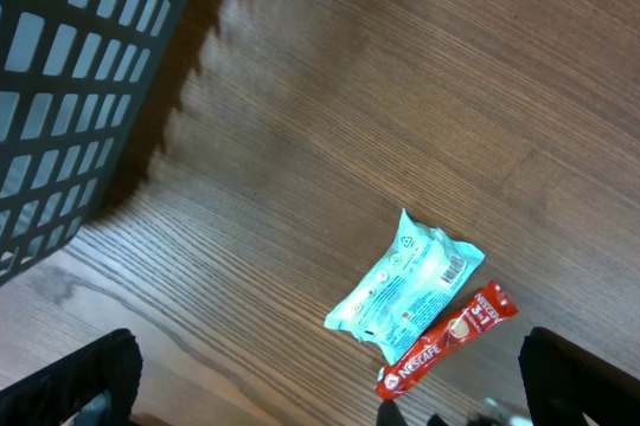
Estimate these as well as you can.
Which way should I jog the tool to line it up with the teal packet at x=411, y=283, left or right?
right
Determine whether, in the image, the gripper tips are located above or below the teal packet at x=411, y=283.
below
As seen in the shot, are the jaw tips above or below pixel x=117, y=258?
below
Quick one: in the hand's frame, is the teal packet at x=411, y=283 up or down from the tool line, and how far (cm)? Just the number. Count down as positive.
12.3
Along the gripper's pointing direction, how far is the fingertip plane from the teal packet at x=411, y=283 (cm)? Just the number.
19.4
